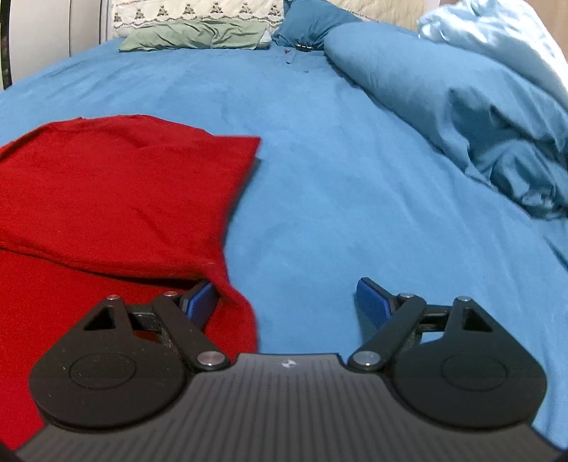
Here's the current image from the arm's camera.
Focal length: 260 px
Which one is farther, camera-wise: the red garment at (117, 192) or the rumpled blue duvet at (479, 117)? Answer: the rumpled blue duvet
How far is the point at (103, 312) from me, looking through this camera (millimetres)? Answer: 73mm
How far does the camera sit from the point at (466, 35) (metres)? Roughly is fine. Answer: 0.31m
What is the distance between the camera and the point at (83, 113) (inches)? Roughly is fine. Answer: 12in
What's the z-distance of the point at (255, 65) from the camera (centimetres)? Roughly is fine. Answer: 59cm
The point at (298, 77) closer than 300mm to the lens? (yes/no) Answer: no
